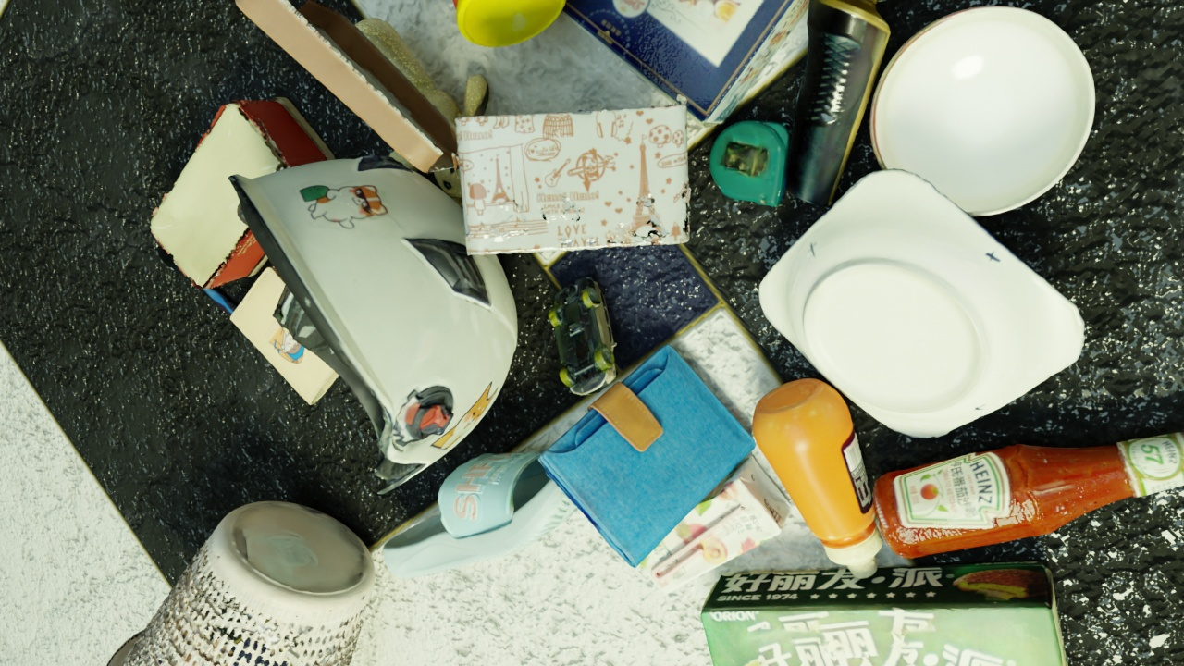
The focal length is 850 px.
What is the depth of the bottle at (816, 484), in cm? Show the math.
Opposite edges: (767, 394), (876, 570)
Physical size ≈ 14.5 cm
Size in pixels = sqrt((876 - 767)^2 + (570 - 394)^2) = 207 px
Distance = focal length * physical size / size in pixels = 850 * 14.5 / 207 = 59.5 cm
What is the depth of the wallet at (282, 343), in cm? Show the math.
Opposite edges: (248, 291), (333, 384)
Physical size ≈ 11.7 cm
Size in pixels = sqrt((333 - 248)^2 + (384 - 291)^2) = 126 px
Distance = focal length * physical size / size in pixels = 850 * 11.7 / 126 = 78.9 cm
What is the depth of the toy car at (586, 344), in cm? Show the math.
Opposite edges: (572, 283), (594, 393)
Physical size ≈ 8.4 cm
Size in pixels = sqrt((594 - 572)^2 + (393 - 283)^2) = 112 px
Distance = focal length * physical size / size in pixels = 850 * 8.4 / 112 = 63.8 cm
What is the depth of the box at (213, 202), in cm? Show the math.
Opposite edges: (294, 106), (182, 273)
Physical size ≈ 17.6 cm
Size in pixels = sqrt((294 - 182)^2 + (273 - 106)^2) = 201 px
Distance = focal length * physical size / size in pixels = 850 * 17.6 / 201 = 74.4 cm
